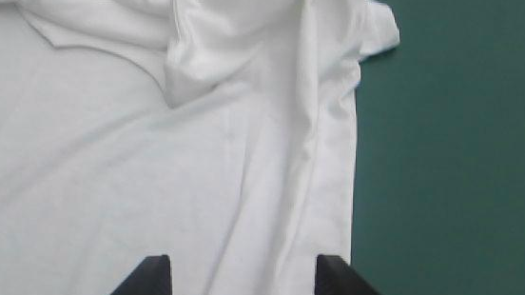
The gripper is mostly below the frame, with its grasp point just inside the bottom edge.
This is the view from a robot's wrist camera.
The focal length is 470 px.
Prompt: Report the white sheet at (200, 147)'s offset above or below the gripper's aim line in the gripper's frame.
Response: down by 2.2 in

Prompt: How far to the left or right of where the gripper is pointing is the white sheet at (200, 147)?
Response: left by 1.2 in

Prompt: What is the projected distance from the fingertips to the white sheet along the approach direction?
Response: 11.1 in

